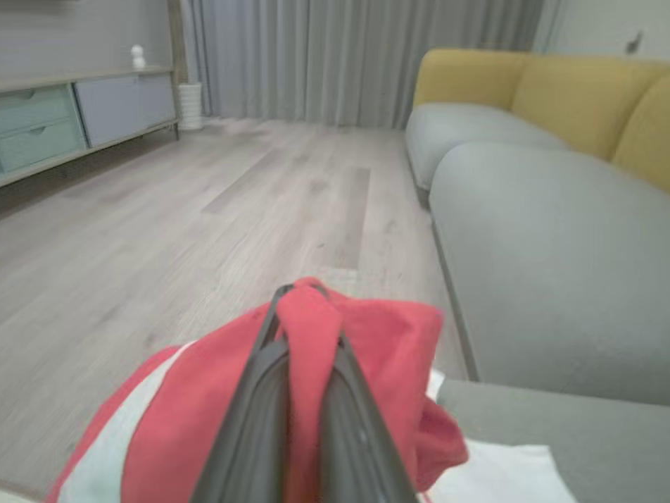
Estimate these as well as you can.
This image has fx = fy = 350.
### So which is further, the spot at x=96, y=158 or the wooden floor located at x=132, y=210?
The spot at x=96, y=158

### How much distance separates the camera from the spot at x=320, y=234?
1.39 metres

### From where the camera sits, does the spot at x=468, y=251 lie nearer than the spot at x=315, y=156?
Yes

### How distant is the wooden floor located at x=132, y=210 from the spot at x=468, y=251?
1.37 metres

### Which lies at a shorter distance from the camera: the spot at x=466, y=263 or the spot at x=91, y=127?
The spot at x=466, y=263

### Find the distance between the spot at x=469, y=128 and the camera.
1.57 metres

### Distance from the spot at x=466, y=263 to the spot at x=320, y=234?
0.65 metres

